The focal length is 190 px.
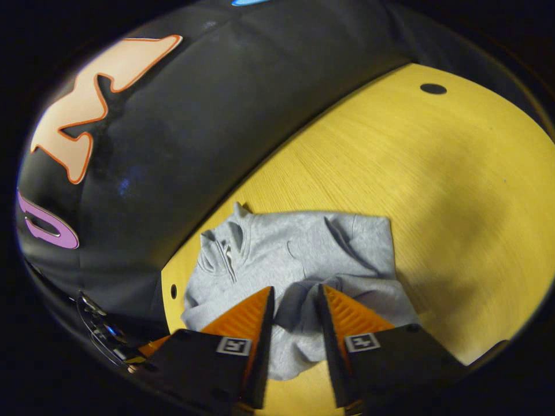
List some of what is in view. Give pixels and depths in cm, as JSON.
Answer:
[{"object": "sweatshirt", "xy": [299, 248], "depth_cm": 20.5}]

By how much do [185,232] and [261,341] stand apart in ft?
1.441

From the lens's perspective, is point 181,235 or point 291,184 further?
point 181,235

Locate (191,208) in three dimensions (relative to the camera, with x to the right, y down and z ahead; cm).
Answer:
(-20.0, 0.1, 39.5)

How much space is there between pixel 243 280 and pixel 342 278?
16.3cm

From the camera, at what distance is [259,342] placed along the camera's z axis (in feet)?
0.222

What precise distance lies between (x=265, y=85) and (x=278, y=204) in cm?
24.1

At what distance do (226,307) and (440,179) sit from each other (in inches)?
14.89

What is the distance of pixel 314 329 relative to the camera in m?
0.109

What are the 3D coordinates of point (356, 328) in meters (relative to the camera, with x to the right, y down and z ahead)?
(0.040, 0.072, 0.071)

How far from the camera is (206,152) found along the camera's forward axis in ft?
1.031

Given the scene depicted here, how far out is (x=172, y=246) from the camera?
0.458 metres

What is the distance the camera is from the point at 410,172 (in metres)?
0.187

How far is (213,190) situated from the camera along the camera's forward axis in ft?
1.256

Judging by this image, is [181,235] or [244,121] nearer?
[244,121]

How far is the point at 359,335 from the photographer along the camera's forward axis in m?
0.061

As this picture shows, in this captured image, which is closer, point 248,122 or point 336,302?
point 336,302

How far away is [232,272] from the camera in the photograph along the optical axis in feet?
0.995
